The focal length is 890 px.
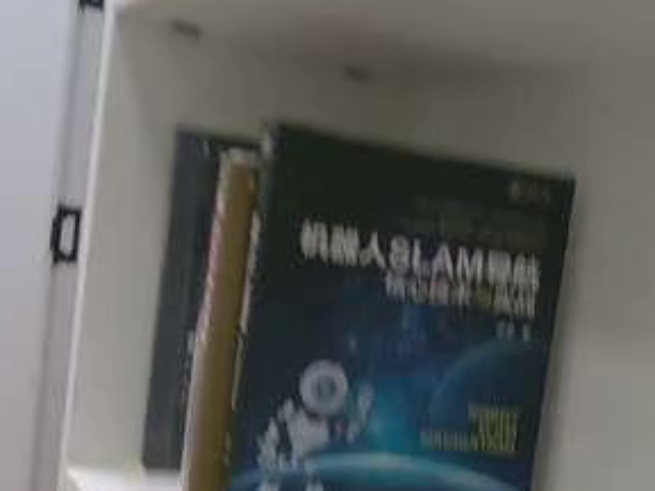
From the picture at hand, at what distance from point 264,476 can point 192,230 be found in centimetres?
21.5

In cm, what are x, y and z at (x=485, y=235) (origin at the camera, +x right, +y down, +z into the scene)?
(9.7, -0.6, 54.0)

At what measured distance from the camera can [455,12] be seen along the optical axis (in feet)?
1.559

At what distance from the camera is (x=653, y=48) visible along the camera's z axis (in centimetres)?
46.3

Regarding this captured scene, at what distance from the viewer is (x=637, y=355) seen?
0.487 metres

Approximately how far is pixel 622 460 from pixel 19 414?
1.832 m

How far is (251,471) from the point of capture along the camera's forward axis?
1.718 feet

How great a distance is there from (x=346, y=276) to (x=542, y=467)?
0.571 ft

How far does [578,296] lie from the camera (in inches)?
21.13

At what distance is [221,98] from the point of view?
70.2cm

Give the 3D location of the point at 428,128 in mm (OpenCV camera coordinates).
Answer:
(80, -90, 705)

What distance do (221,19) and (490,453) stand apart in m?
0.332

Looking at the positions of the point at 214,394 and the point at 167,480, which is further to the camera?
the point at 167,480

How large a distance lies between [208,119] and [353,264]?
0.219 meters

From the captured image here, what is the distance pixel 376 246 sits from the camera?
1.757 feet

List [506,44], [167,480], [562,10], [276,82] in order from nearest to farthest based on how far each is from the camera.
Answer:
1. [562,10]
2. [506,44]
3. [167,480]
4. [276,82]

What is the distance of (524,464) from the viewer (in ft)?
1.763

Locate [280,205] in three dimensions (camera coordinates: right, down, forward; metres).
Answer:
(-0.025, -0.022, 0.527)

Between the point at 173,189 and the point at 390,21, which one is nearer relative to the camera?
the point at 390,21

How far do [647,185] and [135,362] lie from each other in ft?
1.300

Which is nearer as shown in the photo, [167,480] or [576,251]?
[576,251]

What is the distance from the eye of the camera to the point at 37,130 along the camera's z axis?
2.083m

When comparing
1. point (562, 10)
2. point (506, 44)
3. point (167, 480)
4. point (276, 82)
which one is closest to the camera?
point (562, 10)
